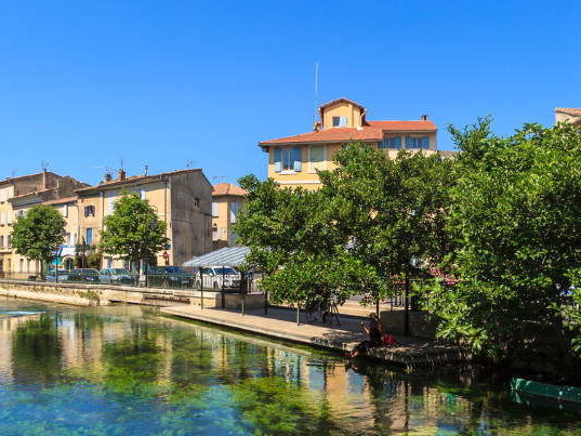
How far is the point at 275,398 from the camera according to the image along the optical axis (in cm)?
1502

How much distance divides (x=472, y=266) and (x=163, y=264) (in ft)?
140

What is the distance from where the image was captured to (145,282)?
4429cm

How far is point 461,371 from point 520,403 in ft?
13.2

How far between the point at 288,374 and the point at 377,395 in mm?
3953

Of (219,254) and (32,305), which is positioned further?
(32,305)

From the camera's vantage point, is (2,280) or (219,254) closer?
(219,254)

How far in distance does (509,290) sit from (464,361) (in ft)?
23.4

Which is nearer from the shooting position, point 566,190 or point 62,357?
point 566,190

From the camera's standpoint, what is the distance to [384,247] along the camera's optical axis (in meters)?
18.5

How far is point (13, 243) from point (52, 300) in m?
17.2

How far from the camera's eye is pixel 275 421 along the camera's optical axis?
12.8 metres

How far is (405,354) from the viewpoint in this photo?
18.7m

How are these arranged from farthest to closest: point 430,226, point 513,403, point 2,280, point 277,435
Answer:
point 2,280, point 430,226, point 513,403, point 277,435

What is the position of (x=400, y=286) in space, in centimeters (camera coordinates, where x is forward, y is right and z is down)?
(2188, 459, 286)

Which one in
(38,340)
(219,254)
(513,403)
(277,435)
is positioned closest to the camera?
(277,435)

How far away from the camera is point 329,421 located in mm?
12778

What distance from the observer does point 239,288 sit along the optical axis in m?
35.8

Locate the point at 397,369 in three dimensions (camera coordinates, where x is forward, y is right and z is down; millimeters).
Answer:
(18409, 3807, 5377)

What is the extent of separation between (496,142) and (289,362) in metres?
10.7

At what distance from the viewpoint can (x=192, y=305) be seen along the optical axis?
3701 centimetres

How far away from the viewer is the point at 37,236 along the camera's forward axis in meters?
59.4

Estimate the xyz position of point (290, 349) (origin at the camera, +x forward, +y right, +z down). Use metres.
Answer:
(22.82, 0.06, 5.70)
